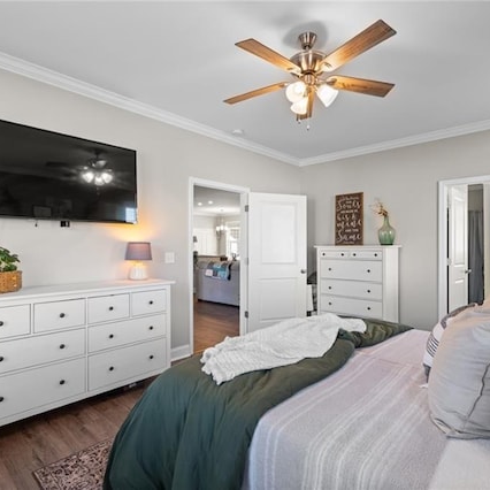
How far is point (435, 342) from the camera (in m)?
1.458
